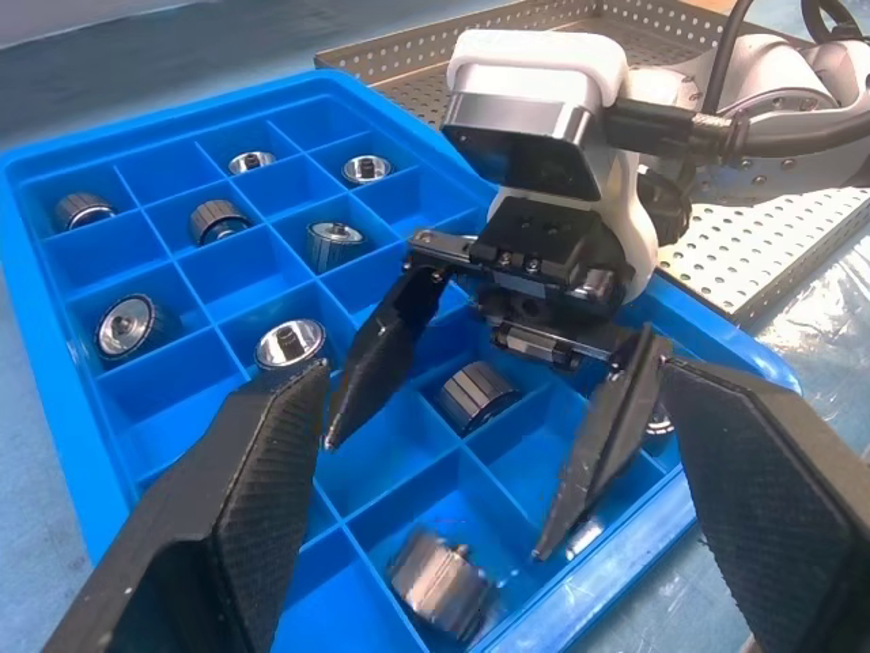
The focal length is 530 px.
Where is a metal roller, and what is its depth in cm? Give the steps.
Position in the image: (476, 393)
Edges: (460, 372), (492, 417)
Size in the image = sqrt((492 - 460)^2 + (417 - 372)^2) = 55 px
Actual size ≈ 2.3 cm
Distance from the camera = focal length * actual size / size in the image = 530 * 2.3 / 55 = 22.2 cm
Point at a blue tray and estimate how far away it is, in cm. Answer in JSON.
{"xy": [316, 108], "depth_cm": 37.7}
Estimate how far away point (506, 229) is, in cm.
18.2
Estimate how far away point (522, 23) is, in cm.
57.2
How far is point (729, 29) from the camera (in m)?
0.201
